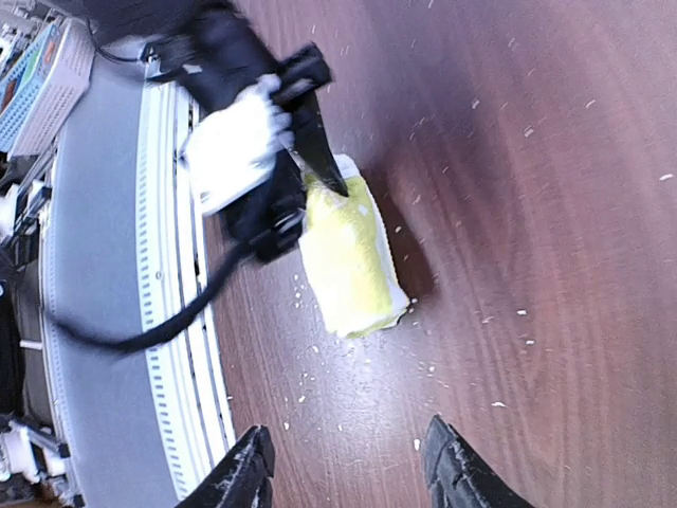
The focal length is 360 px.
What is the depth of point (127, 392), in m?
0.392
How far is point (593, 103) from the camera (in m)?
0.211
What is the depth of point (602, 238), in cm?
20.3
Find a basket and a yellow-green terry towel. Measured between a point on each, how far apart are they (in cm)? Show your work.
Basket: pixel (59, 58), depth ≈ 49.0 cm
Yellow-green terry towel: pixel (349, 265), depth ≈ 22.1 cm
Difference across the image ≈ 69.9 cm
Depth difference = 49.0 - 22.1 = 26.9 cm
Straight-line distance = √(difference across the image² + depth difference²) = √(69.9² + 26.9²) = 74.9 cm
